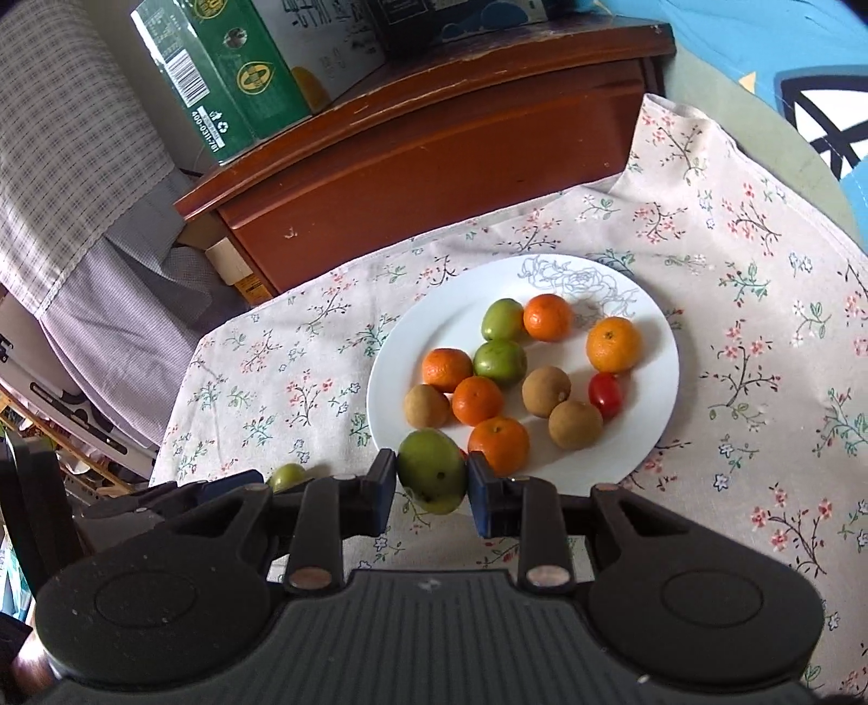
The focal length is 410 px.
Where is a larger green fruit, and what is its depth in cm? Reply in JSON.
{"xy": [504, 316], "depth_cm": 25.9}
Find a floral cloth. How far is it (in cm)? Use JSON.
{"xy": [760, 289], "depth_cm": 20.9}
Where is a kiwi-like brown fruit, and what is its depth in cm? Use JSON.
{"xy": [547, 385], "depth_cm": 21.5}
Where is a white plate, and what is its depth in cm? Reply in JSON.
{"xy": [447, 319], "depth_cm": 30.4}
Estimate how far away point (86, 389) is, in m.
0.542
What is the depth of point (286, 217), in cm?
36.3
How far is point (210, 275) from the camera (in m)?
0.552
